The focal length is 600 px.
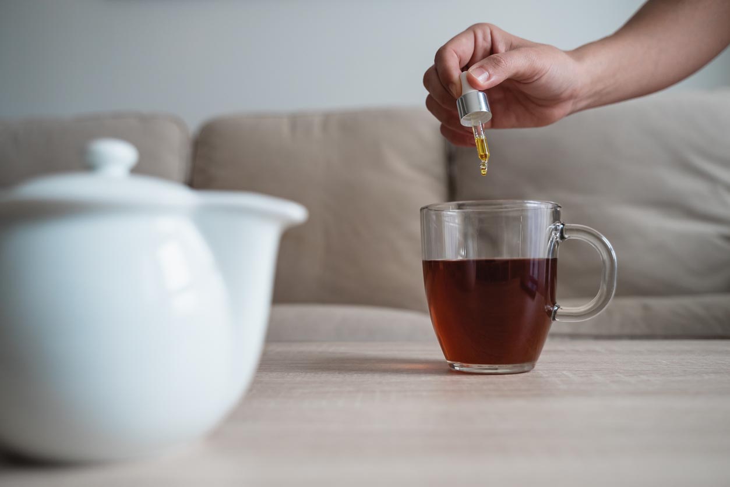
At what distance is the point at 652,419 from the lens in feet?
1.05

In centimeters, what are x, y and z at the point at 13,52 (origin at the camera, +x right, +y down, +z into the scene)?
(-132, -72, 228)

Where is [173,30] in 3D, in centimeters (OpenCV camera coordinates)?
(-71, -79, 222)

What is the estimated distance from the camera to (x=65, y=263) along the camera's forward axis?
238 mm

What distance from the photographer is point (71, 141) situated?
1836 mm

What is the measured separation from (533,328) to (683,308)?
3.61ft

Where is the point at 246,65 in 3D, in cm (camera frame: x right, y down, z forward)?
(-43, -65, 220)

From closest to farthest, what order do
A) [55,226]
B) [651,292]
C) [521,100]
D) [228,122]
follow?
[55,226] < [521,100] < [651,292] < [228,122]

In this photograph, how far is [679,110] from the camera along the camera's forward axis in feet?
5.33

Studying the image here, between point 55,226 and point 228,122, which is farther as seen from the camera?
point 228,122

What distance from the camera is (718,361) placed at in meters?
0.53

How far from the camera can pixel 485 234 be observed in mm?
479

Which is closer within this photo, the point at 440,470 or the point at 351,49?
the point at 440,470

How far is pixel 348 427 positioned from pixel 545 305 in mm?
246

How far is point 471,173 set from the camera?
171 cm

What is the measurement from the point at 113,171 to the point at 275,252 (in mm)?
92

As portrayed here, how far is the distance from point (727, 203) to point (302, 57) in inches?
56.5

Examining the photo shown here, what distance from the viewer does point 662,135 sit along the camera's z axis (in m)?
1.61

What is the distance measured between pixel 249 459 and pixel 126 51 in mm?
2295

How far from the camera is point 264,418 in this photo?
0.33 metres

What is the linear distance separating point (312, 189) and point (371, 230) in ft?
0.70

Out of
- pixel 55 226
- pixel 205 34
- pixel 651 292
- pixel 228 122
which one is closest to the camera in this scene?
pixel 55 226

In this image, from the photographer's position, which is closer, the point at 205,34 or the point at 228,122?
the point at 228,122
